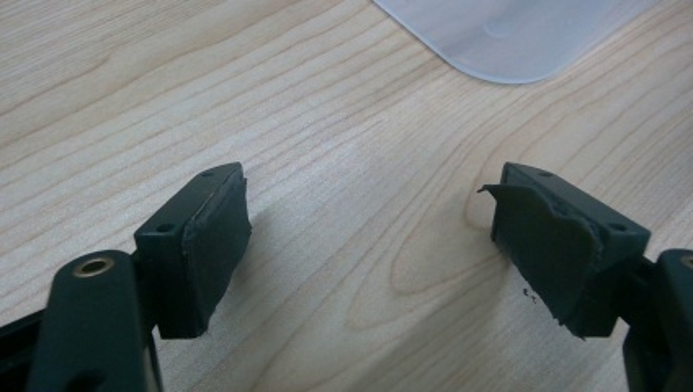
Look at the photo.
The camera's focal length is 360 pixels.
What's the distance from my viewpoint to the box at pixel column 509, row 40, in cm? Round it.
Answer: It's 14 centimeters away.
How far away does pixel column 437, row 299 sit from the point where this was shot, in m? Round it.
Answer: Around 0.10 meters.
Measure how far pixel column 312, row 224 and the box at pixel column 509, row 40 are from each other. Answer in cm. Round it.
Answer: Best guess: 11 centimeters.
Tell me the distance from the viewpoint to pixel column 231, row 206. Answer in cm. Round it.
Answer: About 8 centimeters.
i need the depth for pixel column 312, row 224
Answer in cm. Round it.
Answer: 11 centimeters from the camera.
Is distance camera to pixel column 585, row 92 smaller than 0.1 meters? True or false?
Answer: False
